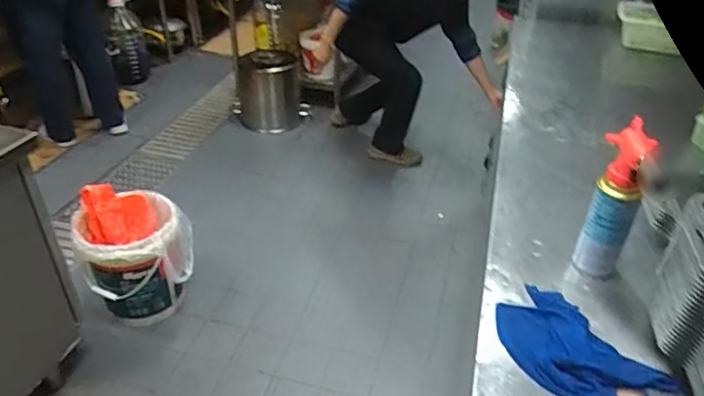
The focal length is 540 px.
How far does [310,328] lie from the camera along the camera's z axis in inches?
74.04

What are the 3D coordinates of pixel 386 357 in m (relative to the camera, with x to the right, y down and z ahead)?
(0.111, 0.515, 1.755)

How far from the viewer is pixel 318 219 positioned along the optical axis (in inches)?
94.06

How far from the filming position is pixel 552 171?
46.30 inches

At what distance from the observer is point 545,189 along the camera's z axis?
3.723 ft

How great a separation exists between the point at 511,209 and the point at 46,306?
1.272 m

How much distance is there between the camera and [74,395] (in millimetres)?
1618

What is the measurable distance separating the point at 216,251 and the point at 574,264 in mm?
1595

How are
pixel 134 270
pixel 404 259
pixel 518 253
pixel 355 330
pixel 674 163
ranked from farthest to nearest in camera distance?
pixel 404 259, pixel 355 330, pixel 134 270, pixel 674 163, pixel 518 253

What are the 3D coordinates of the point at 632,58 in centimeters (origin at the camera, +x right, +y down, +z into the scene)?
(109.1, -54.3, 211.3)

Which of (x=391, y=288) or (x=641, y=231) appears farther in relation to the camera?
(x=391, y=288)

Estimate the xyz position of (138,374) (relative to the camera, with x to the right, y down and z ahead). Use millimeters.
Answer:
(-678, 562, 1725)

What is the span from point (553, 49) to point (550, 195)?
1.392 metres

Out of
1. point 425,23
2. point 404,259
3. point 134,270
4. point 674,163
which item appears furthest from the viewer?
point 425,23

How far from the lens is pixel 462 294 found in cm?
193.3

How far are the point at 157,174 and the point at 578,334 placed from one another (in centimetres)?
220.7

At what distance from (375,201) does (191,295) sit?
3.063 ft

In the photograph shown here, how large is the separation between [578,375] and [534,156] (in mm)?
633

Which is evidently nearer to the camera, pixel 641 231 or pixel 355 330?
pixel 641 231

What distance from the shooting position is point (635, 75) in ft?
6.888

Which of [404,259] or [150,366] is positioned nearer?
[150,366]

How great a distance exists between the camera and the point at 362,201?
2508mm

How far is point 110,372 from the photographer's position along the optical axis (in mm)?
1717
